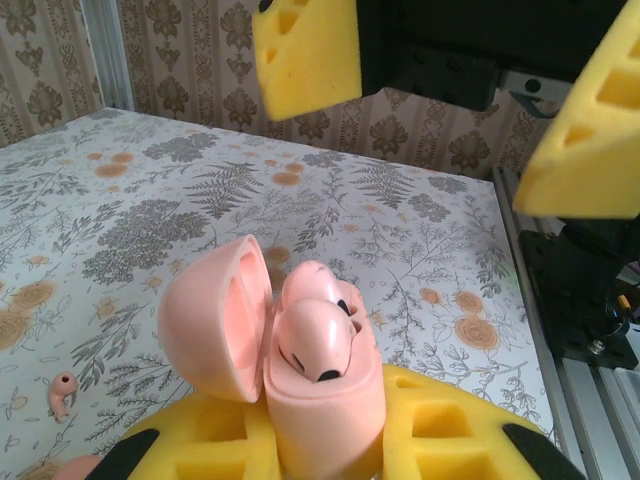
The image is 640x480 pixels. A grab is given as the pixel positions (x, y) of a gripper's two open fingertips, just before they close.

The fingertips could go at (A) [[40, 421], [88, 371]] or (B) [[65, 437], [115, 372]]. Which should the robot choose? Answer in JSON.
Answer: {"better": "A", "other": "misses"}

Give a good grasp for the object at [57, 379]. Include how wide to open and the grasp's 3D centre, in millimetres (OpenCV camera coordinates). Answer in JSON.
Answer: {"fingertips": [[45, 383], [81, 407]], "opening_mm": 36, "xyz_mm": [-176, 105, 261]}

